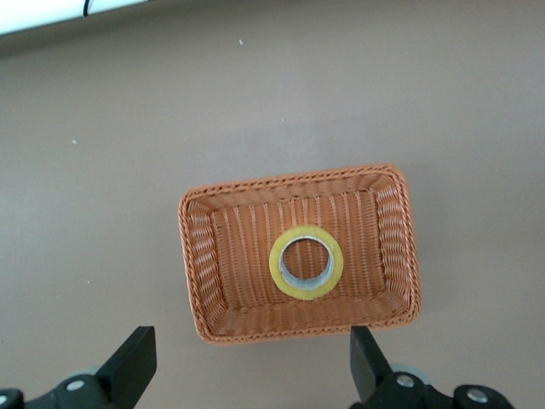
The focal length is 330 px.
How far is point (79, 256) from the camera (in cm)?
57.8
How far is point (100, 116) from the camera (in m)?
0.567
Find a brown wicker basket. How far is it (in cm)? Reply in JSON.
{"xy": [232, 221], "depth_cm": 55.2}
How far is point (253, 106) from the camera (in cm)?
55.2
